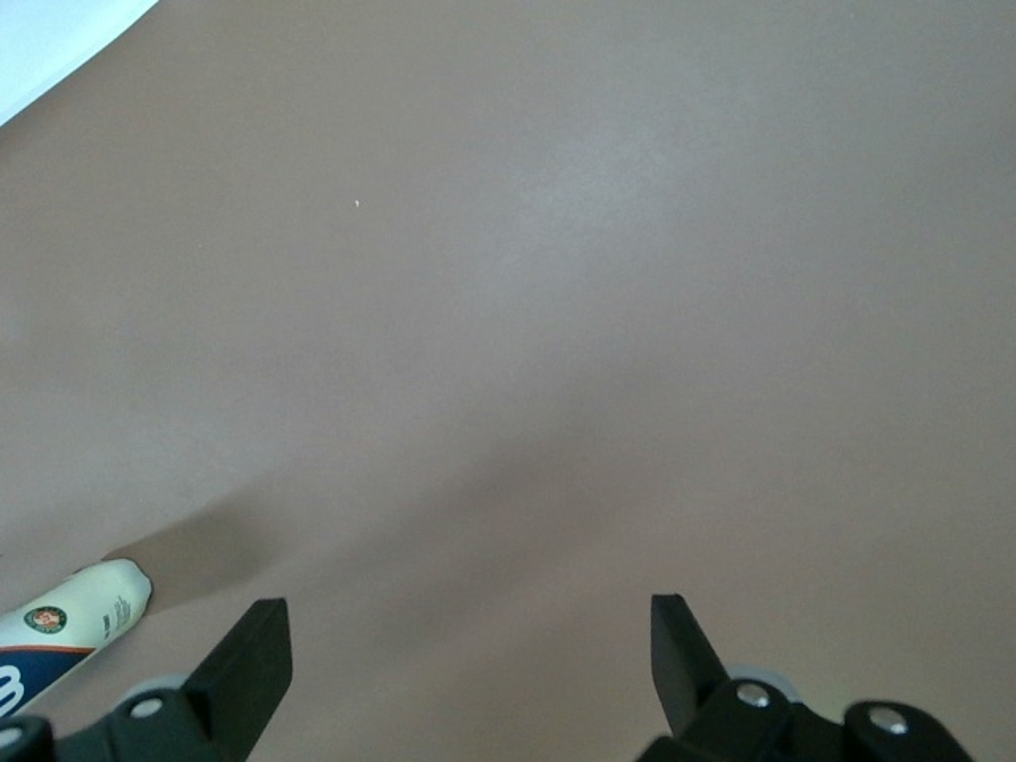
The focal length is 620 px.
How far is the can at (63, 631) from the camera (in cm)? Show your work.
Actual size: about 6.6 cm
Edges: (38, 597), (84, 659)
Size in the image = sqrt((84 - 38)^2 + (659 - 597)^2) = 77 px
Depth = focal length * actual size / size in the image = 620 * 6.6 / 77 = 53.1 cm
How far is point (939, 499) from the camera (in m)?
0.568
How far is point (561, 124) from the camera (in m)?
0.541
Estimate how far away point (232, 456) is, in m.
0.595
